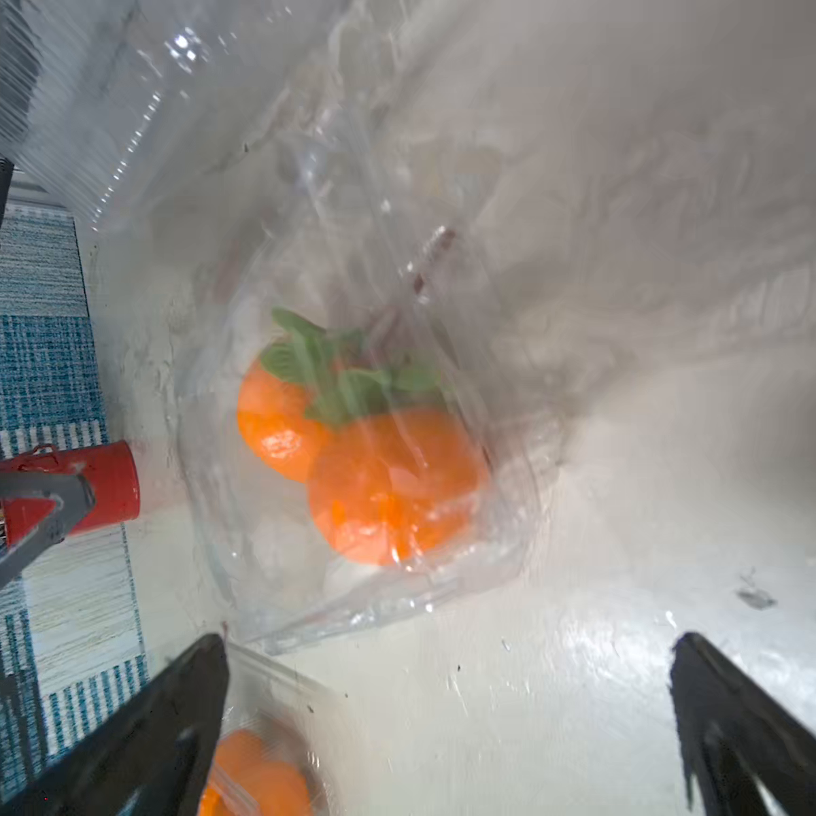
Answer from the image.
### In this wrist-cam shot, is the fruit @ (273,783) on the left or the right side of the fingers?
left

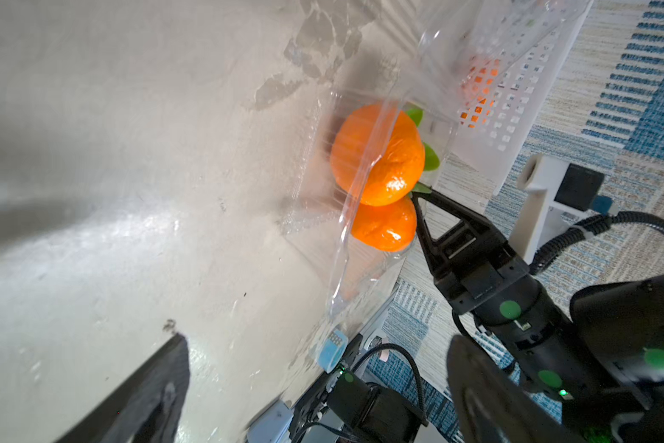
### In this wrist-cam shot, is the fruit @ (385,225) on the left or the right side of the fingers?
right

